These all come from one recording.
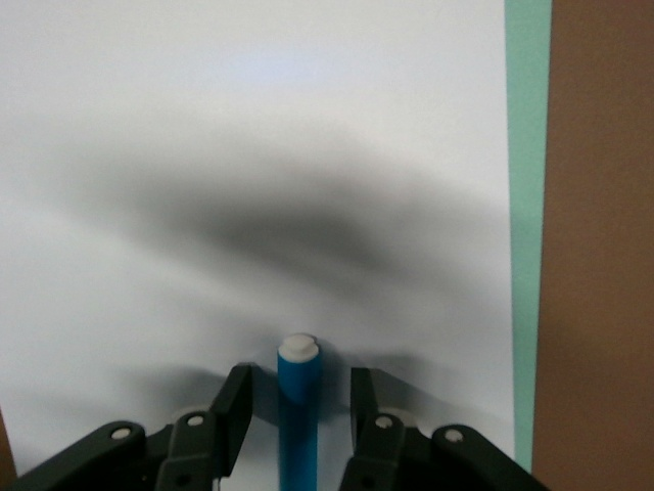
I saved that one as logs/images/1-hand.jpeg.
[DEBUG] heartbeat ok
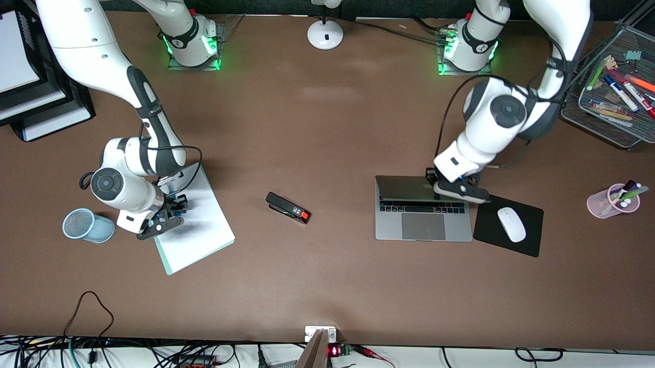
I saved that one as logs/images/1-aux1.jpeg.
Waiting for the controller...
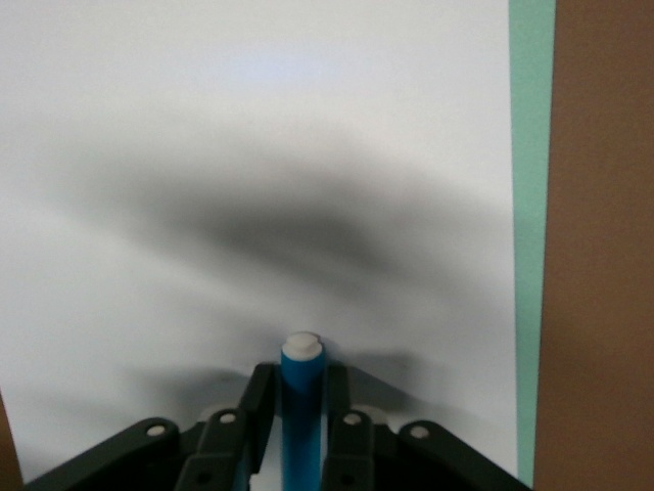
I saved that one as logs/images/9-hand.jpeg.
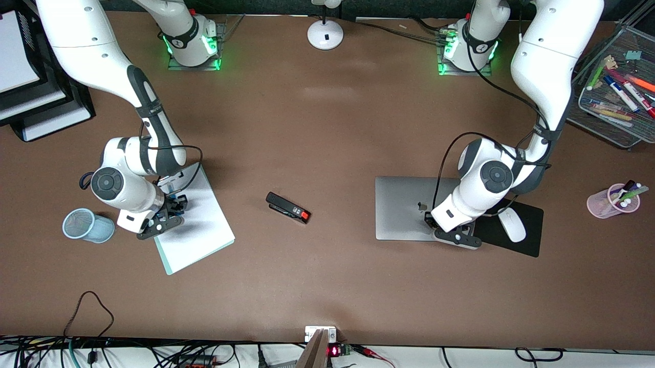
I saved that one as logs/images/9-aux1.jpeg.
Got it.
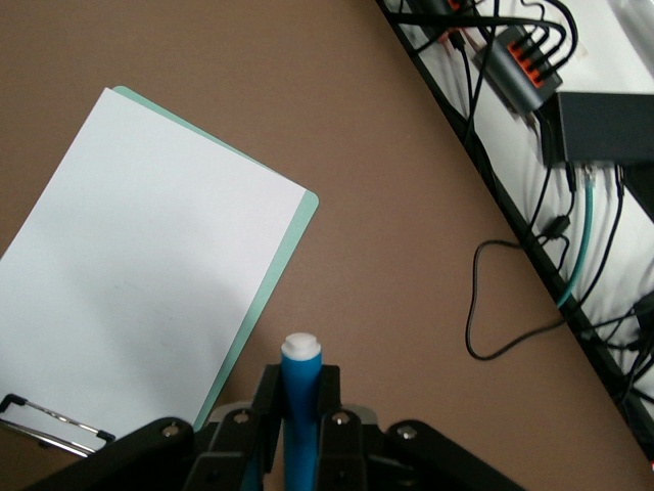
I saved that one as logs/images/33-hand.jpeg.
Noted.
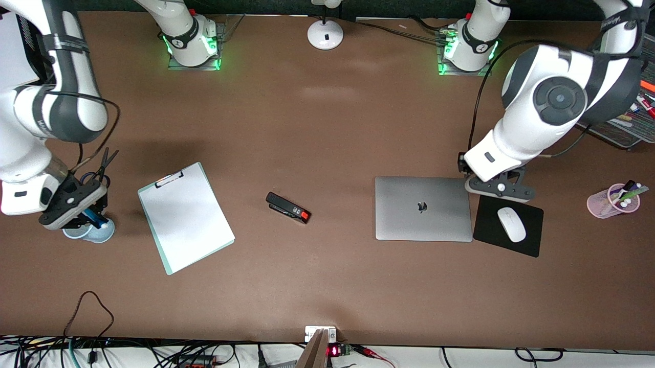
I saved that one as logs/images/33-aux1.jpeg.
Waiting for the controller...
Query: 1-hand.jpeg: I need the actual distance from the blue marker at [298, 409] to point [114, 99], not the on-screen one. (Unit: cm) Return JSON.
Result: {"answer_cm": 13.0}
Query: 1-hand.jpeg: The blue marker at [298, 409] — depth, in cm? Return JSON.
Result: {"answer_cm": 14.6}
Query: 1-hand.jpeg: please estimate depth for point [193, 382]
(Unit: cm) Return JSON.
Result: {"answer_cm": 16.1}
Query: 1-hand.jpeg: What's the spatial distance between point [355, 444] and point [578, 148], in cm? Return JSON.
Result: {"answer_cm": 13.3}
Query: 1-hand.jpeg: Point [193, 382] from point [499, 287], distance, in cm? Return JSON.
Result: {"answer_cm": 12.8}
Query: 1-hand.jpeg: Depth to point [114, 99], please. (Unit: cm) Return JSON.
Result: {"answer_cm": 14.0}
